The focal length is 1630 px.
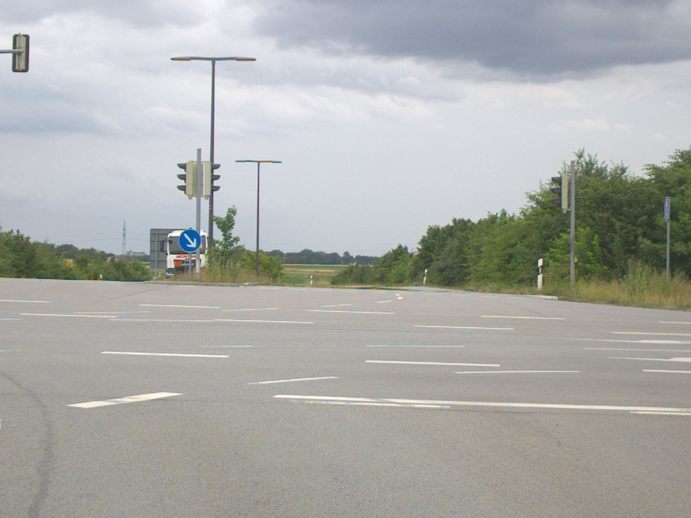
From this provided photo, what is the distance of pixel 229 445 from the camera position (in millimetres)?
11155

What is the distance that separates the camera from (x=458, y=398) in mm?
14565

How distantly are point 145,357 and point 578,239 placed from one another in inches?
1289

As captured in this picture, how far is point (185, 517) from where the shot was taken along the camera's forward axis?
334 inches

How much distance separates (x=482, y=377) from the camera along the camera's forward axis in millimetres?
16703

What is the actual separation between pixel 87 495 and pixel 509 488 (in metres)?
2.56

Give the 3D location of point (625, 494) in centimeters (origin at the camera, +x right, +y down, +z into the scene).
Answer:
(166, 139, 971)

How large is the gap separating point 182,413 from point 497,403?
9.90 ft

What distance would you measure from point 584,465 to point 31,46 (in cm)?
3535

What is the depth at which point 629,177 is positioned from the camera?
166 feet

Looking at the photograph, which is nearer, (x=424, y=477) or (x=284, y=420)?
(x=424, y=477)

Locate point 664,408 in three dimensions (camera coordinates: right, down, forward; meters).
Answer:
(2.78, 1.29, 14.28)

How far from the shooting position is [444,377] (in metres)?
16.4

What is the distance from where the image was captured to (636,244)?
48.0 meters

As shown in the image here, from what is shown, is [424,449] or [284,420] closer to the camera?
[424,449]

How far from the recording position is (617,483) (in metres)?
10.1

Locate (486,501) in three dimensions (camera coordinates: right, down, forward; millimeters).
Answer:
(804, 1375, 9318)

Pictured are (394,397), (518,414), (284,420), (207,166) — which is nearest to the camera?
(284,420)

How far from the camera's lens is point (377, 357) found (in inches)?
731

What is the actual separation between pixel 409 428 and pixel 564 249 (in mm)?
42348

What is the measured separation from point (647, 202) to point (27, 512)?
137 feet

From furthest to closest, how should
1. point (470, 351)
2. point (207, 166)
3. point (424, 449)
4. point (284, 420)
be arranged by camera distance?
point (207, 166), point (470, 351), point (284, 420), point (424, 449)

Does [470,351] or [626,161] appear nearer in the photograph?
[470,351]
